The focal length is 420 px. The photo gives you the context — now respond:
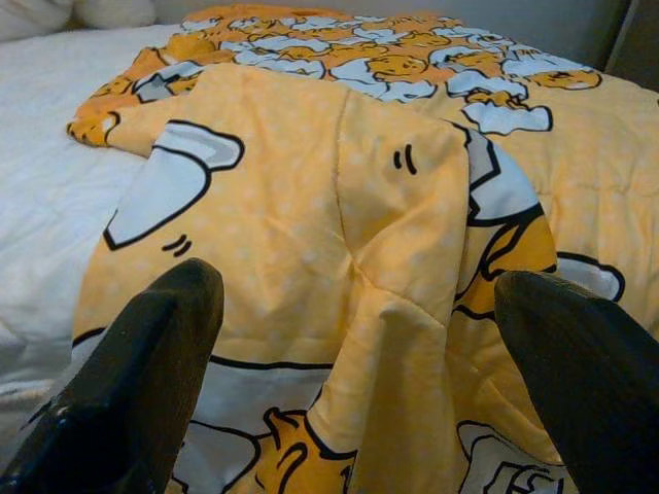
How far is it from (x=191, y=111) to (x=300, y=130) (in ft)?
0.471

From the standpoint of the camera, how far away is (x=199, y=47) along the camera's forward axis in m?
0.850

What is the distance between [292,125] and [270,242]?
120 mm

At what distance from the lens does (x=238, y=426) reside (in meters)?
0.348

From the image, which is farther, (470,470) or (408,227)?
(470,470)

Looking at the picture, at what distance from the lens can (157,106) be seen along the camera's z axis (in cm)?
52.5

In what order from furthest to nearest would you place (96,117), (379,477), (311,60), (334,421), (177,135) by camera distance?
(311,60) → (96,117) → (177,135) → (379,477) → (334,421)

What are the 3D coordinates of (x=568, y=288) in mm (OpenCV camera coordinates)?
(47, 9, 82)

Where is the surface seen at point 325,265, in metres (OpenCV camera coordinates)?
(-0.002, 0.016, 0.328)

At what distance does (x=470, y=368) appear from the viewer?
0.344 metres

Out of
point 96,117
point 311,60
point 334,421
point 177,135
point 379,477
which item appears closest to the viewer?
point 334,421

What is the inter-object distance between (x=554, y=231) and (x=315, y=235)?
0.704ft

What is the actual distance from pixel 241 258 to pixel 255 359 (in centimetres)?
8.0

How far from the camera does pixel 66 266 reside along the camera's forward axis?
0.343m

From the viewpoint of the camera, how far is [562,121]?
1.659ft

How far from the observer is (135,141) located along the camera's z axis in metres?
0.471

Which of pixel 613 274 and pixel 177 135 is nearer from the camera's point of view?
pixel 613 274

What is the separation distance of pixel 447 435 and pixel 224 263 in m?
0.234

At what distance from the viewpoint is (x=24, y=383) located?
1.100ft

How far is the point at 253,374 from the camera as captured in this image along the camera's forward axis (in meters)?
0.329

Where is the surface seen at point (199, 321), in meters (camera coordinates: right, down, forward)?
(-0.027, 0.016, 0.086)

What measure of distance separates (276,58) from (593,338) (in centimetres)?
85.7

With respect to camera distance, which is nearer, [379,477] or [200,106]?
[379,477]
